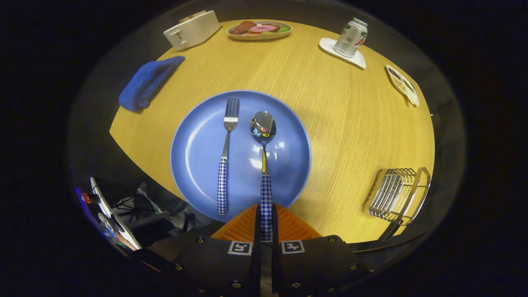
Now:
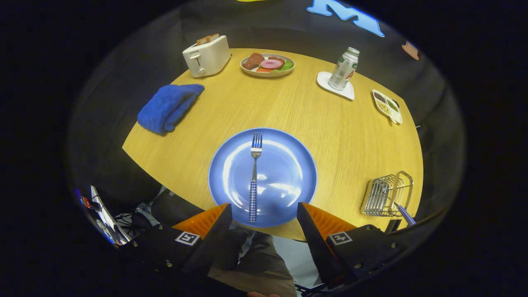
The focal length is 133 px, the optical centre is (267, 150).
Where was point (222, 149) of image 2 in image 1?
[188, 119]
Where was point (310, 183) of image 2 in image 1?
[301, 166]
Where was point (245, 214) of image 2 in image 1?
[212, 203]
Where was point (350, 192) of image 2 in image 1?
[355, 181]
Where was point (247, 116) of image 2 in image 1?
[225, 80]
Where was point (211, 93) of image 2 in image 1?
[191, 62]
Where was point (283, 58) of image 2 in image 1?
[279, 24]
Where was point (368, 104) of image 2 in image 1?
[382, 77]
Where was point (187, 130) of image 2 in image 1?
[161, 104]
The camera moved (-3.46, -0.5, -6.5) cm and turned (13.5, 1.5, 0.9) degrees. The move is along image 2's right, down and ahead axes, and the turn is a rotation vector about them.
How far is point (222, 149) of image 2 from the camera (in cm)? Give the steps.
Match in image 1: (188, 119)
Lens distortion: too large to triangulate
Depth ≈ 22.0 cm
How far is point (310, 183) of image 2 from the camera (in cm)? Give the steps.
Match in image 1: (301, 166)
Lens distortion: too large to triangulate
Depth ≈ 20.7 cm
